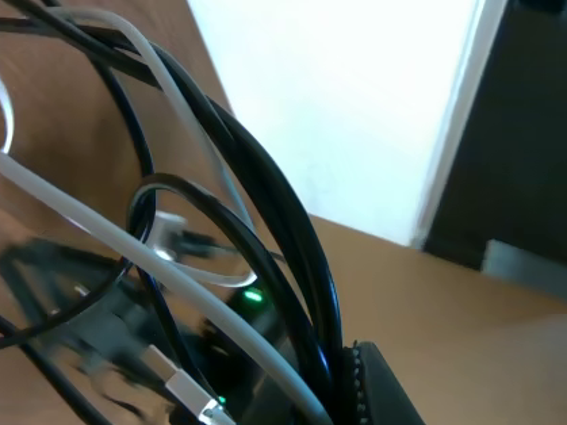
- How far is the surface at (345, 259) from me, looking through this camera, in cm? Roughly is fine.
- 99 cm.
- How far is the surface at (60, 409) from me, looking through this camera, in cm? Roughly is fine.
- 62 cm.
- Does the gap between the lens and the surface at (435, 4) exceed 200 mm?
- Yes.
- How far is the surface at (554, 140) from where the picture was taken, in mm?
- 1046 mm.
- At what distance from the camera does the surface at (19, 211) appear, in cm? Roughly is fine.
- 46 cm.
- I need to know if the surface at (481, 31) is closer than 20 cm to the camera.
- No.
